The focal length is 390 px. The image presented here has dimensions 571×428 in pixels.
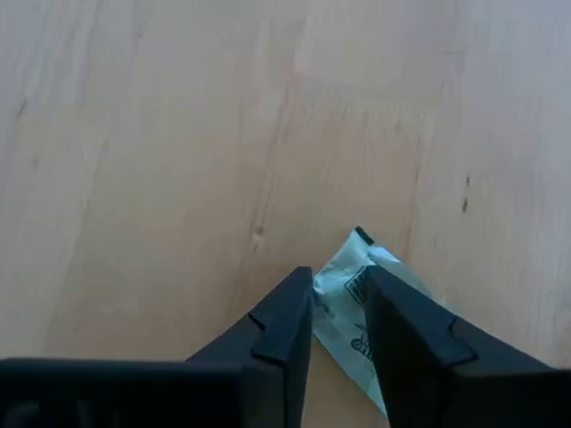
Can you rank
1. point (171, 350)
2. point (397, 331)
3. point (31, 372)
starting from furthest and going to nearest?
1. point (171, 350)
2. point (397, 331)
3. point (31, 372)

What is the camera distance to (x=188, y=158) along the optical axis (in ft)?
0.338

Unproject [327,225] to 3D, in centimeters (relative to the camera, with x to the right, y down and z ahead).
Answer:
(1.1, 0.3, 10.3)

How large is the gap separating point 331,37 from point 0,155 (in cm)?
9.5

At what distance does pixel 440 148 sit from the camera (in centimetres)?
10.6

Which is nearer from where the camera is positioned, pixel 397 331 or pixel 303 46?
pixel 397 331

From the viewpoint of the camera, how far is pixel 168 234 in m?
0.100

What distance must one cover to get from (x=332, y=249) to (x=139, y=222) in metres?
0.051

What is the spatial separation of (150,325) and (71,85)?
0.222 ft

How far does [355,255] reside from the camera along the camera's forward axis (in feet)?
0.330

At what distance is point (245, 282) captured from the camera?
3.93 inches

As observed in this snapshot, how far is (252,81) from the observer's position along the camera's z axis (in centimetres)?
10.6

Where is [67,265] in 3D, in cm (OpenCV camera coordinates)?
(-5.6, 1.3, 9.8)

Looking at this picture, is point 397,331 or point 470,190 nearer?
point 397,331

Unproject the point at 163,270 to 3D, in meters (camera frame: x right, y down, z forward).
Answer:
(-0.031, 0.015, 0.099)

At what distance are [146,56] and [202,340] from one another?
0.255 feet

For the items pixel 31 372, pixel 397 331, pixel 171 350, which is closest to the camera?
pixel 31 372

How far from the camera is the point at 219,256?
3.95 inches

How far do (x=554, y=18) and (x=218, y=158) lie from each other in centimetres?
10.7

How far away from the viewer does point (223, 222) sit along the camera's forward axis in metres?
0.101

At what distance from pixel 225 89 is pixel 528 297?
10.0 centimetres

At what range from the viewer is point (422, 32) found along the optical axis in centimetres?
11.0
